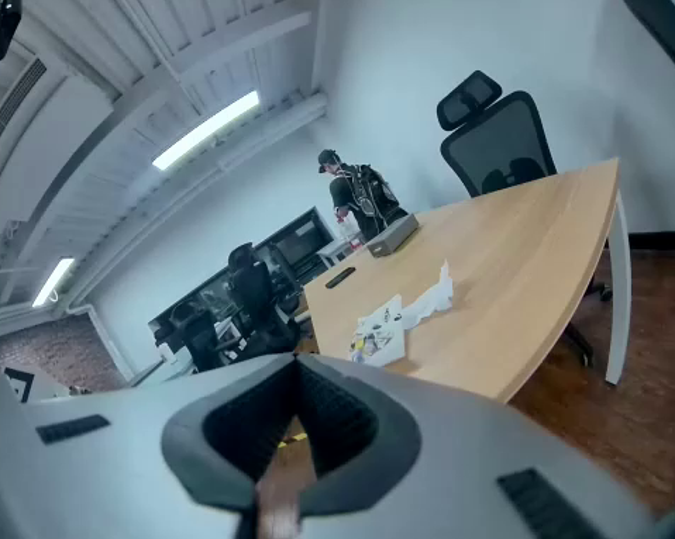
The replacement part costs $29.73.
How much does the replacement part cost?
The replacement part costs $29.73.
Determine the distance from the pack seen at (378, 330) to the point at (386, 144). A rough figure will do.
approximately 2.4 m
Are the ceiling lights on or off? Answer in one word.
On
Which of the point at (321, 228) and the point at (331, 109) is the camera farther from?
the point at (321, 228)
Say the depth of the pack seen at (378, 330). A rough figure will do.
approximately 0.4 m
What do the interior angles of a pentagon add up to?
540 degrees
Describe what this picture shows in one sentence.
A tilted wide-angle view from a gripper shows an office with a wooden desk, mesh chairs and a person in a dark cap standing by the far side of the desk.
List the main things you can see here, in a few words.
Desk, office chairs, person, grey box, crumpled white paper, ceiling lights, gripper
